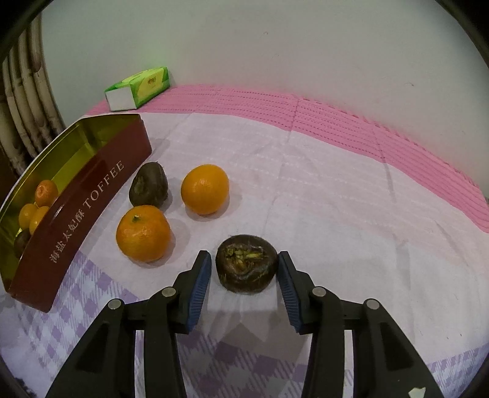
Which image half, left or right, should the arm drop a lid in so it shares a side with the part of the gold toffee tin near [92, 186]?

left

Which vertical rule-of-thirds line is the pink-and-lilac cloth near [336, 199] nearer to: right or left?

right

